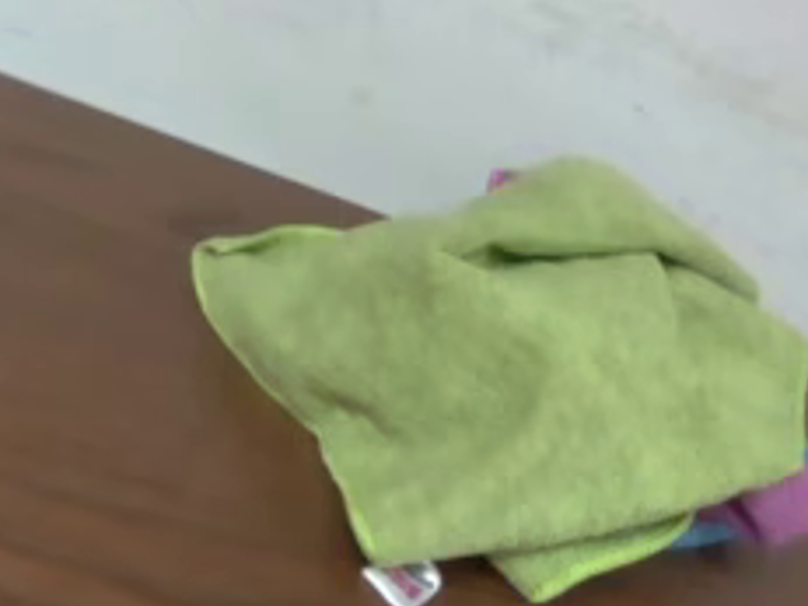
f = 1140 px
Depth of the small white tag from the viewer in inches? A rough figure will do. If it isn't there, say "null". roughly 15 inches
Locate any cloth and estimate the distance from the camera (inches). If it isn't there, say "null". [508, 383], 15 inches
